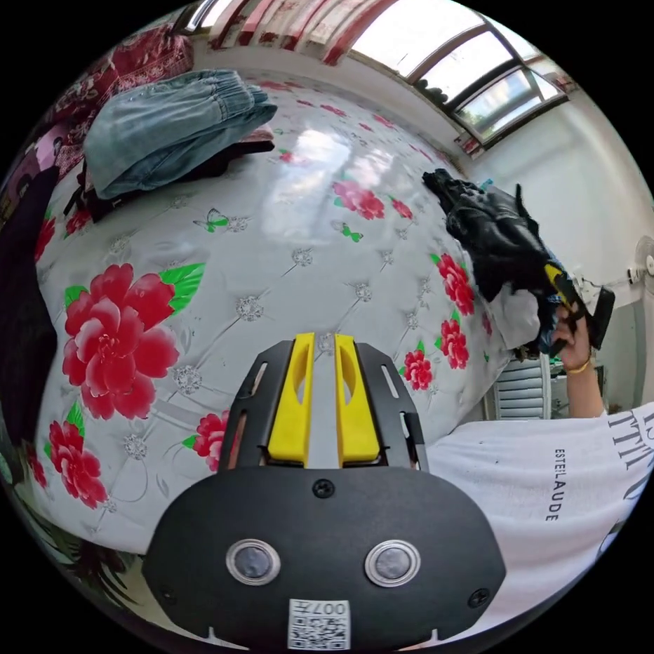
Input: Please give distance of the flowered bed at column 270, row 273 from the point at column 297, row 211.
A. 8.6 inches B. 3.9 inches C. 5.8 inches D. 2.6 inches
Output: C. 5.8 inches
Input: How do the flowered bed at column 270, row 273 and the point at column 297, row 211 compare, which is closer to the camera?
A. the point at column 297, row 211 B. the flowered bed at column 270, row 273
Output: B. the flowered bed at column 270, row 273
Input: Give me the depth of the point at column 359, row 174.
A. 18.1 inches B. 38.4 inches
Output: A. 18.1 inches
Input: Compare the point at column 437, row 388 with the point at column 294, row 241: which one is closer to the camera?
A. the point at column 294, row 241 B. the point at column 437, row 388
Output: A. the point at column 294, row 241
